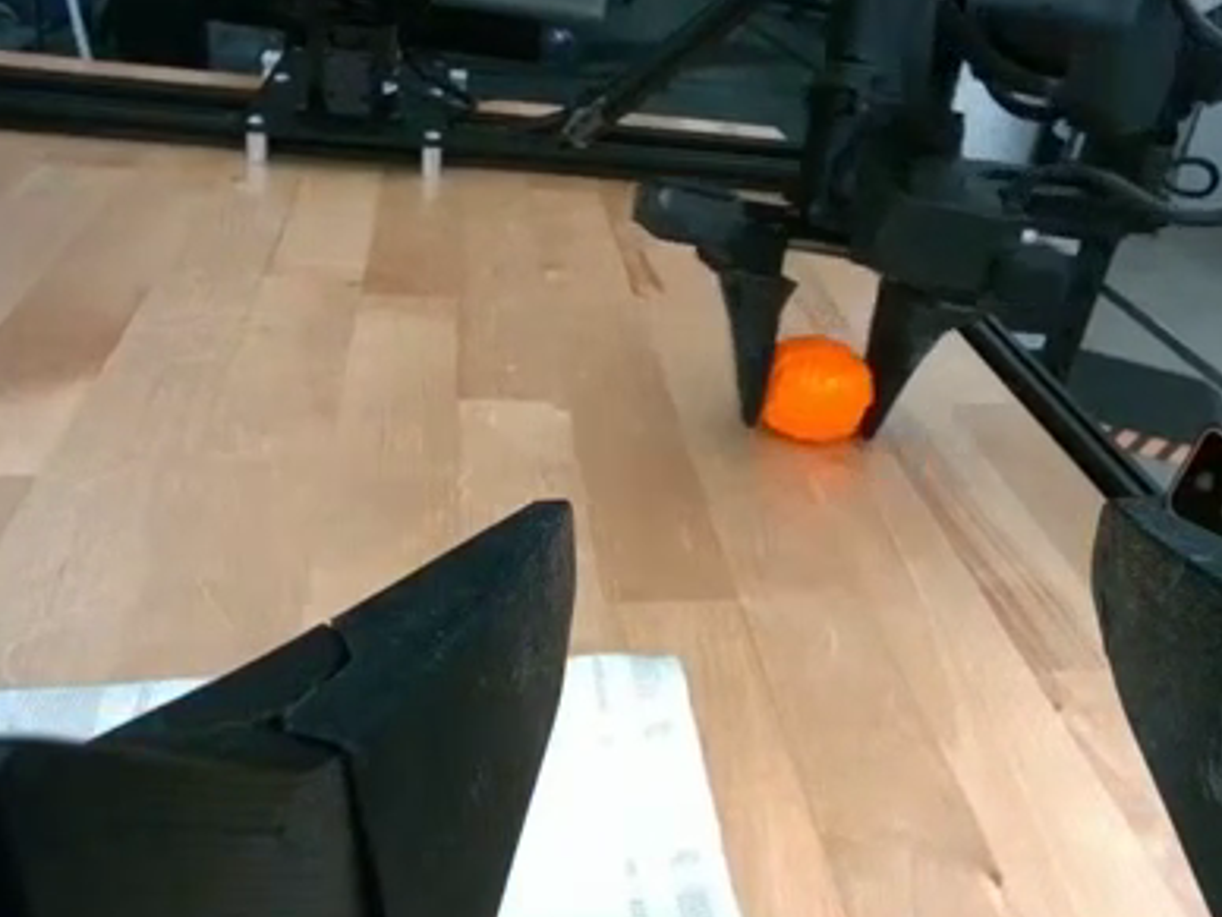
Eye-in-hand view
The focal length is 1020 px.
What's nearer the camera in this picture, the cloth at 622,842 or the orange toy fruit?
cloth
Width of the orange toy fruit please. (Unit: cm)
4.6
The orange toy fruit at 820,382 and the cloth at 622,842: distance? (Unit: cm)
22.8
